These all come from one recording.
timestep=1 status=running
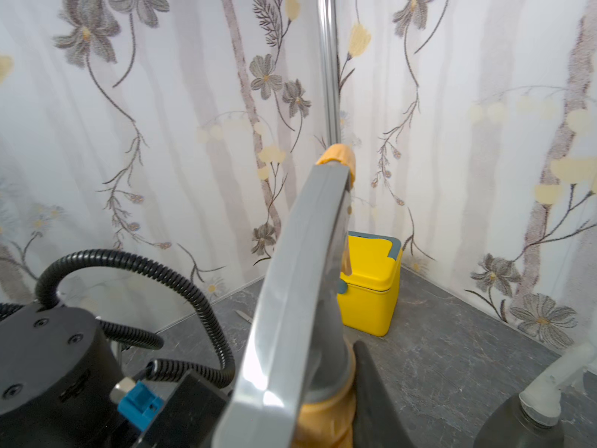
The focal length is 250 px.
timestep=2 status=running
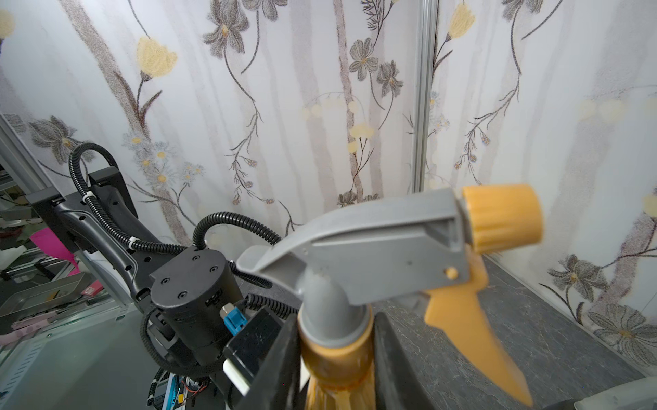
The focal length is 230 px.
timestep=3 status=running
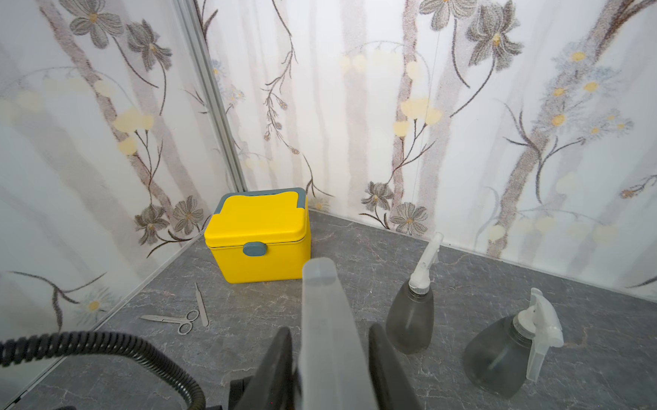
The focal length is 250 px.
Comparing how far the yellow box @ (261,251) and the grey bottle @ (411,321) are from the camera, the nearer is the grey bottle.
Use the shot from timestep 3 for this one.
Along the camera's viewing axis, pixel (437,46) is 47.8 cm out.
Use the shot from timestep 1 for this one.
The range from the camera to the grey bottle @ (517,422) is 28.4 cm.
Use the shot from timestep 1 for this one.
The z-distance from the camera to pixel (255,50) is 62.0 cm.
